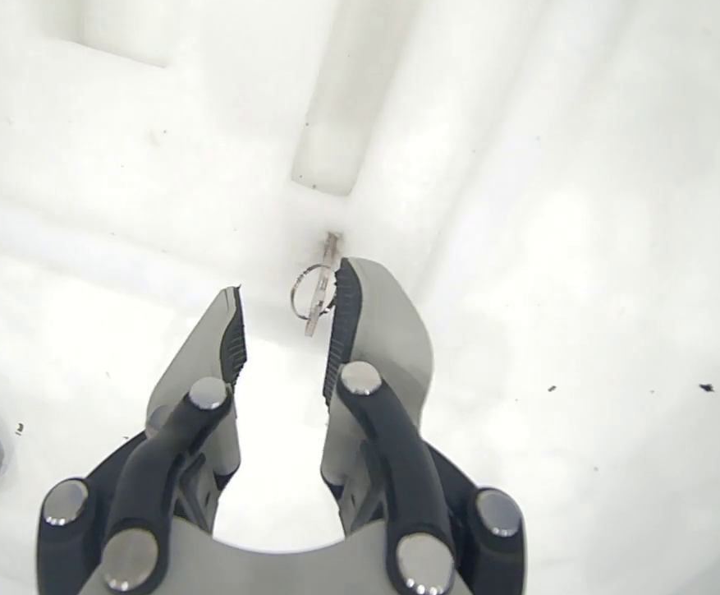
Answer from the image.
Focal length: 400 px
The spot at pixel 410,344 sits 10cm from the camera.
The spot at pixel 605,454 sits 23cm from the camera.
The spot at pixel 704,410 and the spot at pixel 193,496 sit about 25cm from each other.
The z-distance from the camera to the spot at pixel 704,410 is 22cm.
